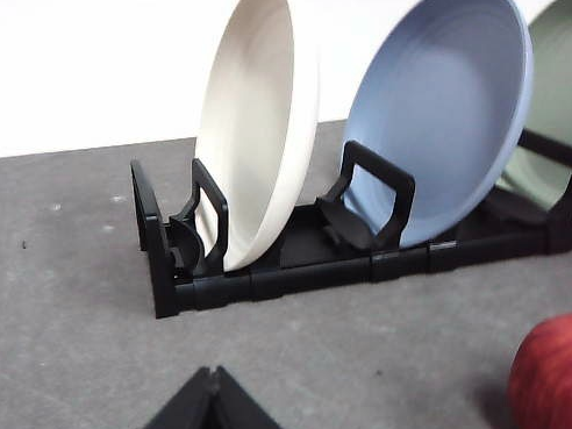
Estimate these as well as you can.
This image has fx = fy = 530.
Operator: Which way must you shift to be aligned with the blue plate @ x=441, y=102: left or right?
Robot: Right.
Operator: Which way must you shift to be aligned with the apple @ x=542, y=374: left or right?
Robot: Right.
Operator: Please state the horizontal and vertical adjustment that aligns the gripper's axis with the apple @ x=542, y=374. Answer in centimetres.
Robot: Right: 15.0 cm, down: 5.6 cm.
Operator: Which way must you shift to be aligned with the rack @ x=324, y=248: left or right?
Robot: Right.
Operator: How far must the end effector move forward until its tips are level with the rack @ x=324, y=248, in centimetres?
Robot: 31.9 cm.
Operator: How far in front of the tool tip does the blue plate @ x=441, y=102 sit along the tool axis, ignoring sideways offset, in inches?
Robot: 13.2 in.
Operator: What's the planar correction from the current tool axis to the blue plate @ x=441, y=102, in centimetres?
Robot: Right: 18.0 cm, up: 5.4 cm.
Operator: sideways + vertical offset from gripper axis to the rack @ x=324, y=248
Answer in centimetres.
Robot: Right: 9.5 cm, down: 6.1 cm.
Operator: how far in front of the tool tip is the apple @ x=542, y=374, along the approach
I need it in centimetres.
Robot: 10.6 cm.
